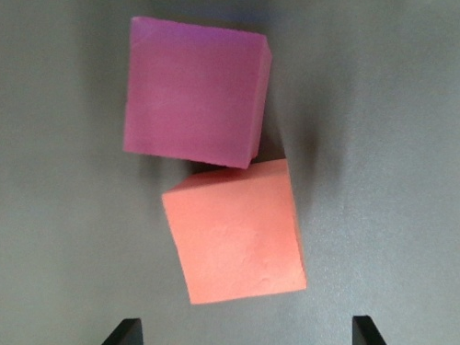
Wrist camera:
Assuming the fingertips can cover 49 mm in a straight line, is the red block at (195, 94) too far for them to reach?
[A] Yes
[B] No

[A]

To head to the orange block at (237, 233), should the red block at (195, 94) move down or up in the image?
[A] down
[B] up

[A]

